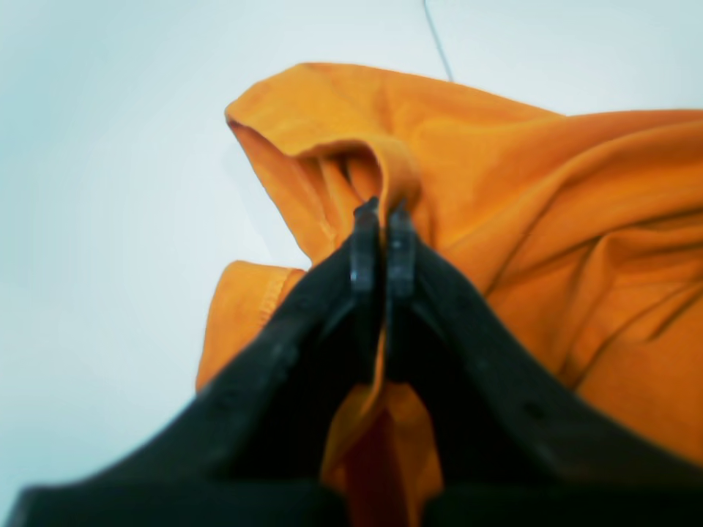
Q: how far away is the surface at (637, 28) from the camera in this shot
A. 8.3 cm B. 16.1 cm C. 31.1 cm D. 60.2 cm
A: B
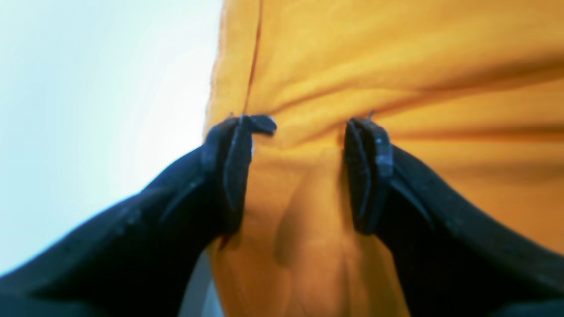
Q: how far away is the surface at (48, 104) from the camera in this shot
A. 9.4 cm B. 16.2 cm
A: A
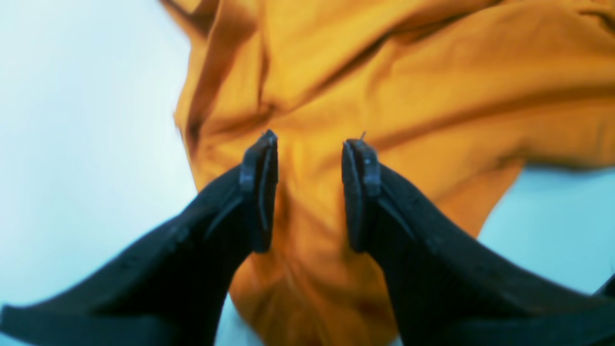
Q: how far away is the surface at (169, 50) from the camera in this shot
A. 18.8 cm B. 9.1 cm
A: A
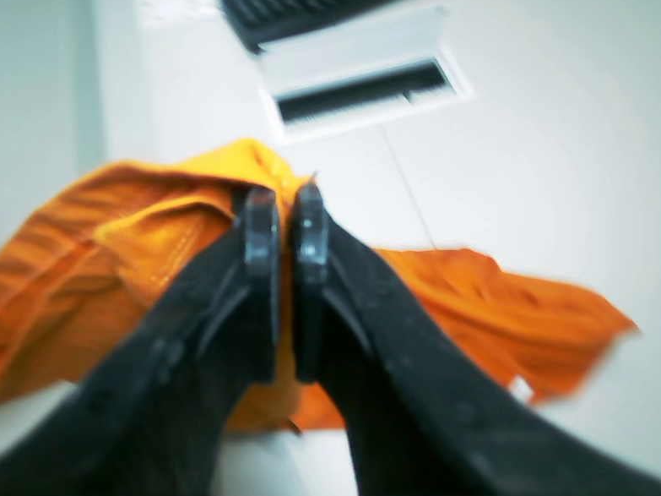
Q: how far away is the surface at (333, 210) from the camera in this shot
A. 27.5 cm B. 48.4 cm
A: B
